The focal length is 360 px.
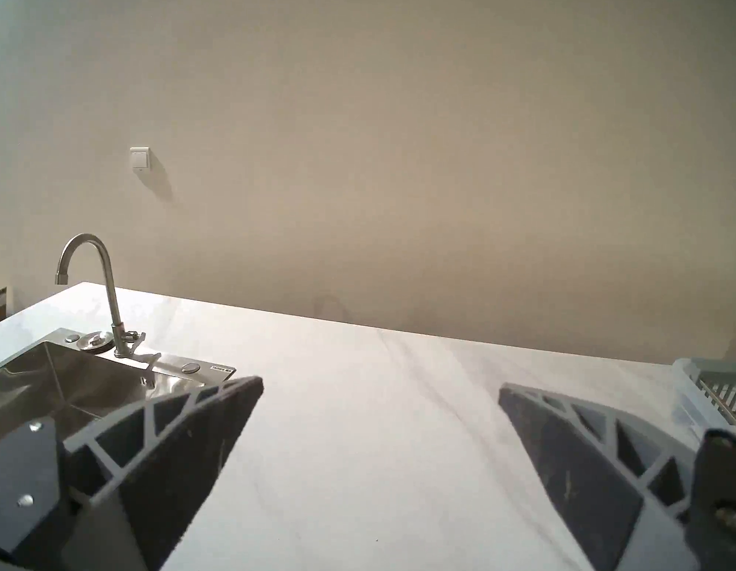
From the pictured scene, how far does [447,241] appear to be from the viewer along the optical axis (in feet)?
3.618

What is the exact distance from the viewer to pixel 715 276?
3.198ft

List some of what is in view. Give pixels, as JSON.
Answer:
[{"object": "curved tap", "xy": [108, 298]}]

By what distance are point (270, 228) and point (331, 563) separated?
98.7cm

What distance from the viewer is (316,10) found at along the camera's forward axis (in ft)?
3.032

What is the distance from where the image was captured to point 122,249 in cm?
131.9

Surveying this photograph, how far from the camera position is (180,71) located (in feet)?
3.433

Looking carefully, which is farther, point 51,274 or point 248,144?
point 51,274

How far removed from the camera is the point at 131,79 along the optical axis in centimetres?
107.9

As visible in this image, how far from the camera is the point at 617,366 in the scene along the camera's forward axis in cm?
81.7

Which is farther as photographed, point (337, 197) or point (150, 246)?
point (150, 246)

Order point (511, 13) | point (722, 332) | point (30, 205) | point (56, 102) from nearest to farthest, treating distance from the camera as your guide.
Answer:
point (511, 13) < point (722, 332) < point (56, 102) < point (30, 205)

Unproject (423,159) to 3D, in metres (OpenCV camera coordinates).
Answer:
(0.163, -0.369, 1.029)

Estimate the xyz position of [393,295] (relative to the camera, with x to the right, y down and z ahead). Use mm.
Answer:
(86, 33, 1195)

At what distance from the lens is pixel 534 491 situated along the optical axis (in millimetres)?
494

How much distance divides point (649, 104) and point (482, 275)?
69.0 centimetres

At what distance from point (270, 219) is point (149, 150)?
0.496m

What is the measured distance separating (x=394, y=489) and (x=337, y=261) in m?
0.794
